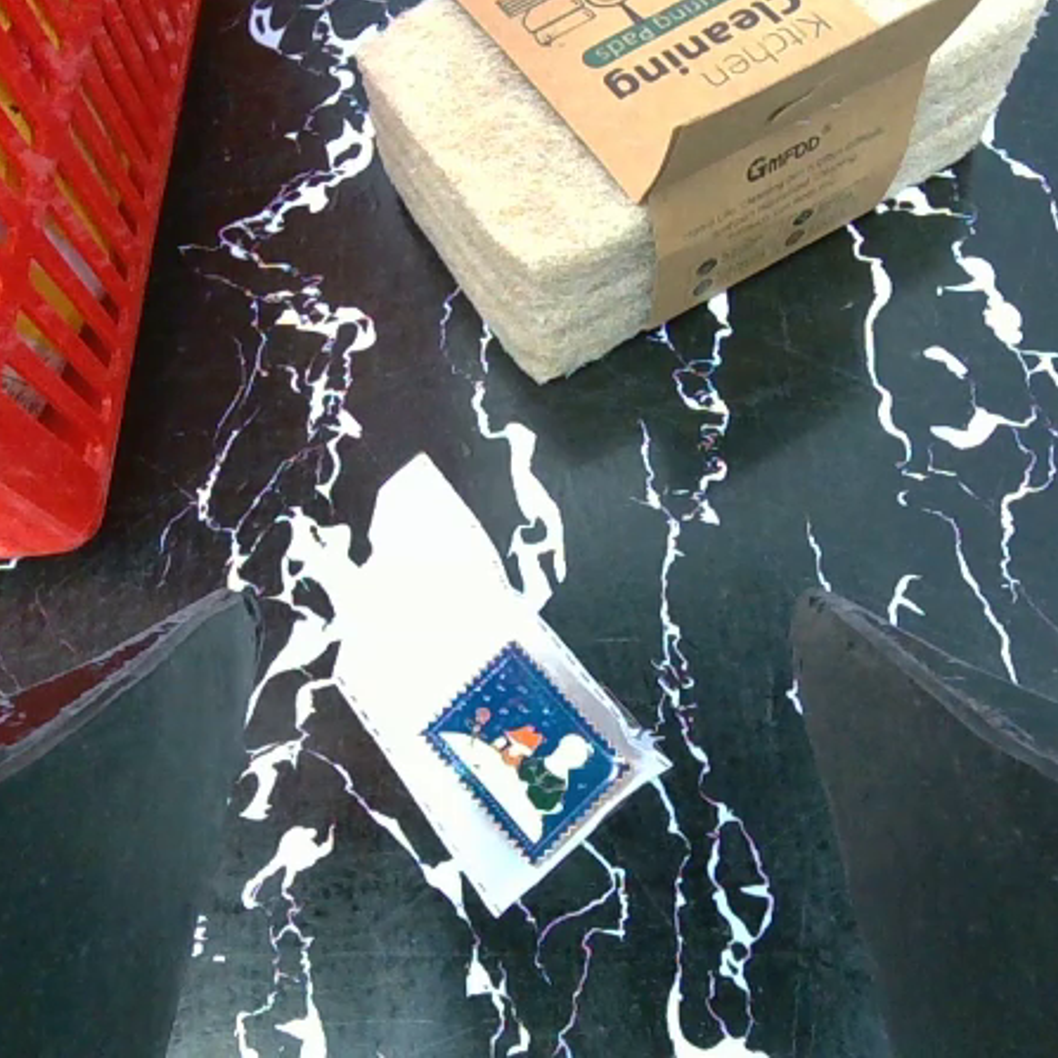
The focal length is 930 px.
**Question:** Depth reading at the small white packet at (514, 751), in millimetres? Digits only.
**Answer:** 198

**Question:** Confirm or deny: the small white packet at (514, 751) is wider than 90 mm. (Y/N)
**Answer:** N

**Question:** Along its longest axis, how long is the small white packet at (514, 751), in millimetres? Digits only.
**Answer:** 80

